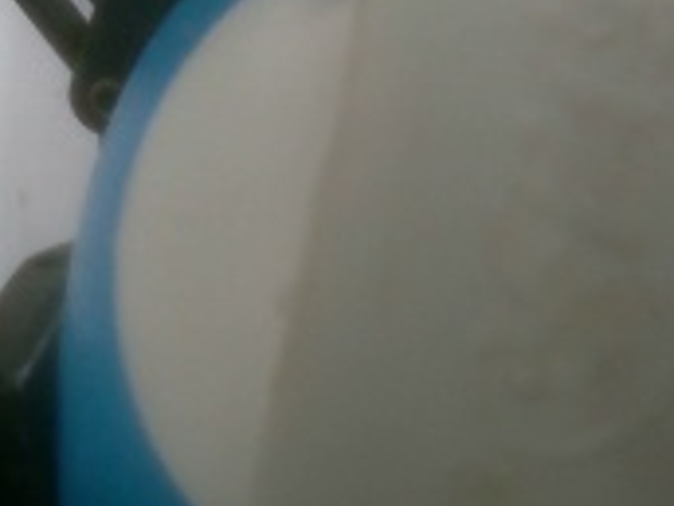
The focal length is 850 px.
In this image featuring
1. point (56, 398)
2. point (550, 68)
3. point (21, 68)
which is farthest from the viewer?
point (21, 68)

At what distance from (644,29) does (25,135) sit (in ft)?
0.904

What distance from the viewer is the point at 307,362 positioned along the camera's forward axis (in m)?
0.070

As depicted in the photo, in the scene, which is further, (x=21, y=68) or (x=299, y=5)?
(x=21, y=68)

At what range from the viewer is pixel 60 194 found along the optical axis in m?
0.302

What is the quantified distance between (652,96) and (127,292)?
47 mm

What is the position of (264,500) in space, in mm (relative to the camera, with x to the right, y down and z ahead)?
(-6, 21, 72)

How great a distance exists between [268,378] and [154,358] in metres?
0.011

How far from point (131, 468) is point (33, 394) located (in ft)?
0.049

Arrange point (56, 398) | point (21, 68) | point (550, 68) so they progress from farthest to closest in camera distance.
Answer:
point (21, 68)
point (56, 398)
point (550, 68)

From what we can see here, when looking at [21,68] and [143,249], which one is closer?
[143,249]

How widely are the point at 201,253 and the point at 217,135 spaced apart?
0.035 feet

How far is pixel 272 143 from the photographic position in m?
0.073

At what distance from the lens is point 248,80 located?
7.5 cm

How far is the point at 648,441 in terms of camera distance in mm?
72

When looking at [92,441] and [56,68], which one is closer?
[92,441]

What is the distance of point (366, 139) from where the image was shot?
0.219 ft

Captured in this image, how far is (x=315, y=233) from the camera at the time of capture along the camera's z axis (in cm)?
6.9

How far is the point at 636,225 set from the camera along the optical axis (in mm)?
68

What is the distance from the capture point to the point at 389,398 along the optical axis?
6.9cm

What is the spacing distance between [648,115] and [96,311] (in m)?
0.052

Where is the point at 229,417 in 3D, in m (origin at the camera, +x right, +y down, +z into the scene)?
(-0.009, 0.014, 0.072)

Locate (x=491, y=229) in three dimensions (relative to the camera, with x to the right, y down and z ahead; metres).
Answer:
(0.012, -0.002, 0.067)
